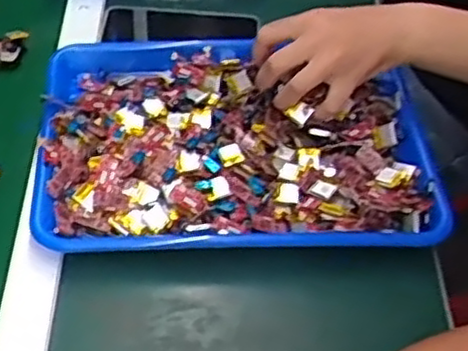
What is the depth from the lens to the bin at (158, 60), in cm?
64.6
